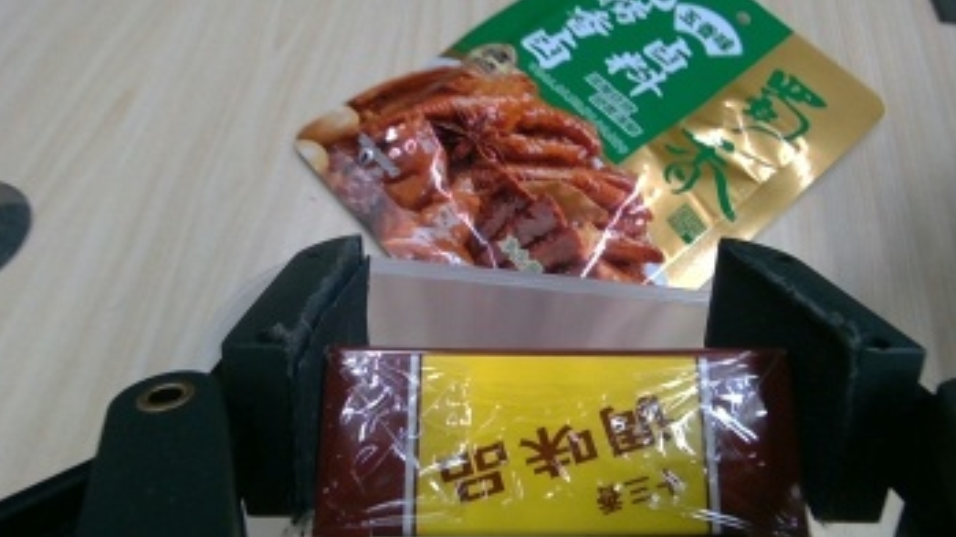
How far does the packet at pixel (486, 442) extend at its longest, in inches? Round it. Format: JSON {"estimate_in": 2}
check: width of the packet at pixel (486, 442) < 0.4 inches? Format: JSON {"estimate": false}
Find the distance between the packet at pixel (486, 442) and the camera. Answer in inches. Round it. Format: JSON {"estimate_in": 3}
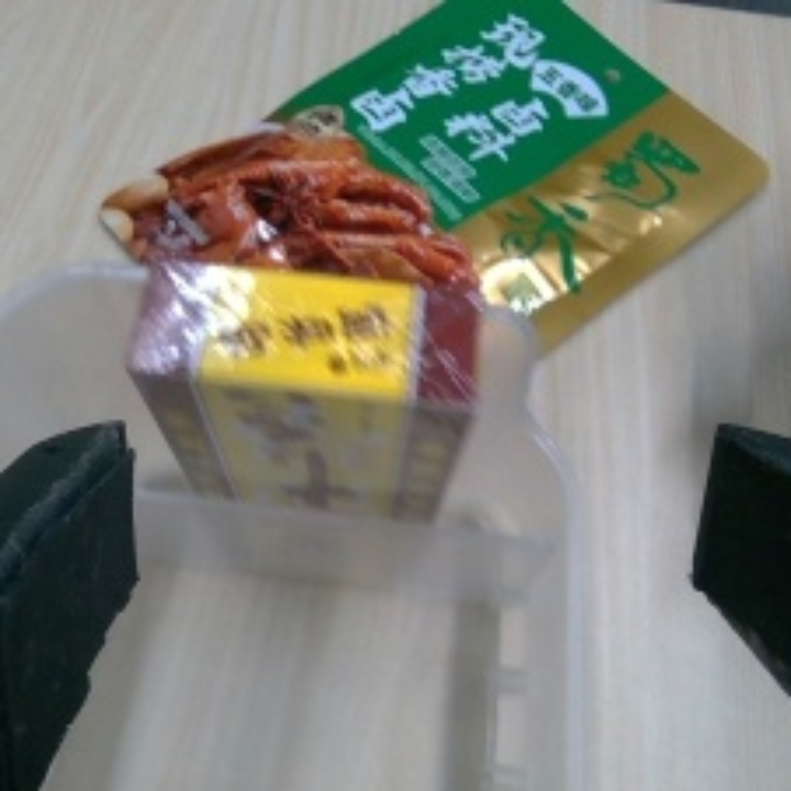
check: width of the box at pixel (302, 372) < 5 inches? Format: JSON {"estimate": true}
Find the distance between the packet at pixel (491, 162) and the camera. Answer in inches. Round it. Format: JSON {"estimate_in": 12}
